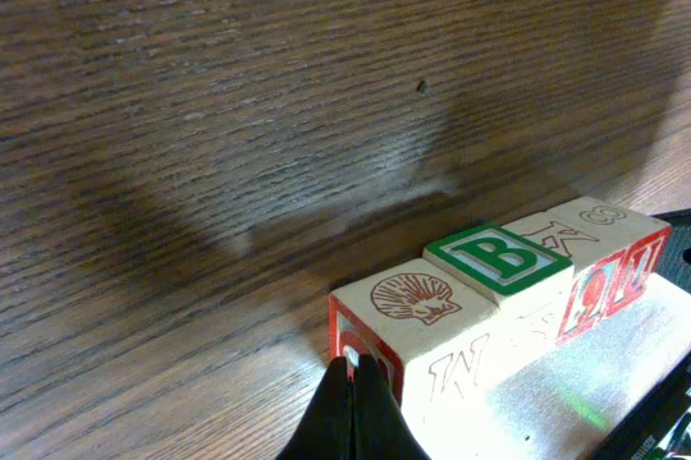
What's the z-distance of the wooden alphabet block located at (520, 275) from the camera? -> 4.3in from the camera.
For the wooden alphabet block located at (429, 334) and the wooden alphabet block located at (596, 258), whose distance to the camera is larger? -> The wooden alphabet block located at (596, 258) is further.
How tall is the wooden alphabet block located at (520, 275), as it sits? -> I'd say 1.2in.
